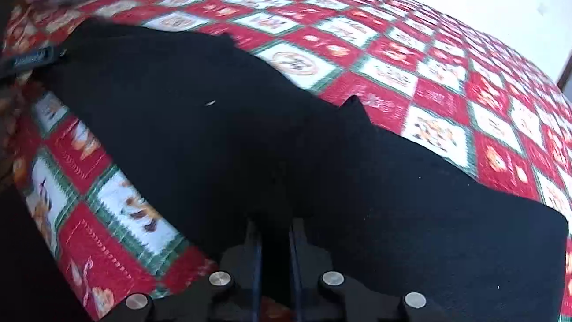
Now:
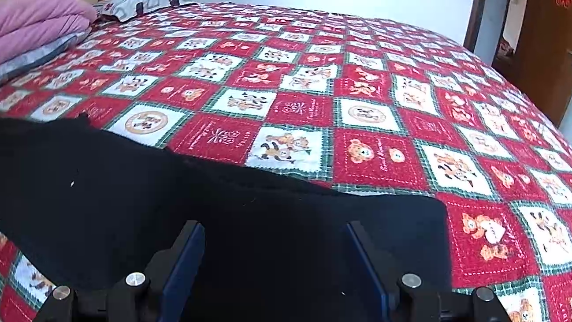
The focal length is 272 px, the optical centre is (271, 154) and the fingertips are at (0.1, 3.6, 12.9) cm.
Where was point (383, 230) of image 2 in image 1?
[522, 232]
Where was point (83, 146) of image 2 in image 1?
[229, 66]
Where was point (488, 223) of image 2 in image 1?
out of view
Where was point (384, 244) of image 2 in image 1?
[519, 246]
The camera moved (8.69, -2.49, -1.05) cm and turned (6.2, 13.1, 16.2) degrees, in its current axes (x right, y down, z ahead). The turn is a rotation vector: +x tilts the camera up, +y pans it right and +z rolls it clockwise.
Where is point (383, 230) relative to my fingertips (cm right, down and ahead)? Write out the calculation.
Same point in image 1: (522, 232)
Lens distortion: too large to triangulate
Depth by eye ≈ 17.1 cm
Right of the camera ≈ 7.8 cm
Down from the camera ≈ 5.2 cm
Offset = (right, down, depth) - fingertips = (7.8, 5.2, 17.1) - (0.1, 3.6, 12.9) = (7.7, 1.6, 4.2) cm
Between the fingers? no
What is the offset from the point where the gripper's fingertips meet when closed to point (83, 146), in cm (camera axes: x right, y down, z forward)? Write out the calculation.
Same point in image 1: (229, 66)
Lens distortion: too large to triangulate
Depth by eye ≈ 23.2 cm
Right of the camera ≈ -19.4 cm
Down from the camera ≈ -0.9 cm
Offset = (right, down, depth) - fingertips = (-19.4, -0.9, 23.2) - (0.1, 3.6, 12.9) = (-19.5, -4.5, 10.3) cm
Between the fingers? no
